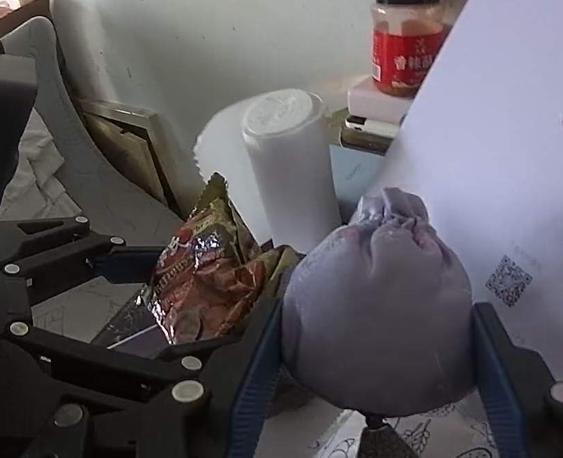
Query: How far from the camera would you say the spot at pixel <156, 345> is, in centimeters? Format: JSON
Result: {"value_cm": 25.7}
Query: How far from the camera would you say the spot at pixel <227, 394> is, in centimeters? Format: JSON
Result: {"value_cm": 8.3}
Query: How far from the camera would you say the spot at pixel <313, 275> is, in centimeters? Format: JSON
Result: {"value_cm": 11.7}
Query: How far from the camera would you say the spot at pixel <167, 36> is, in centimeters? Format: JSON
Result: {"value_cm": 64.9}
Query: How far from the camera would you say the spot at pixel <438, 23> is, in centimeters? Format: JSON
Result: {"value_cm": 32.8}
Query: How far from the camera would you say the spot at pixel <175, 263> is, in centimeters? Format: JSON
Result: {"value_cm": 19.2}
